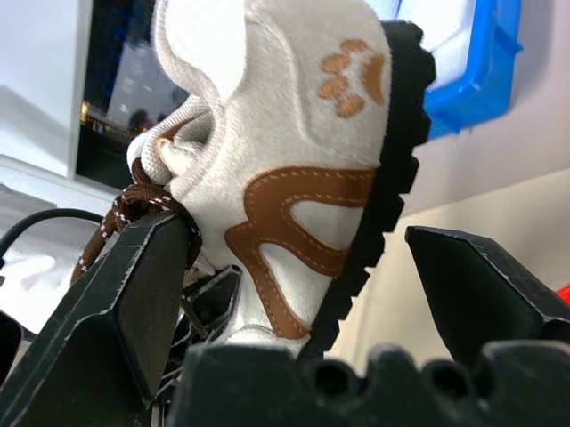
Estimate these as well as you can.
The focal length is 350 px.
How far from point (164, 50) is point (200, 52)? In cm, please.
1.1
What distance is point (118, 269) from the camera at? In cm, please.
6.3
Give me the depth of point (305, 74). In cm, please.
7.7
Is point (200, 52) more than 10 cm from where the picture was taken?
No
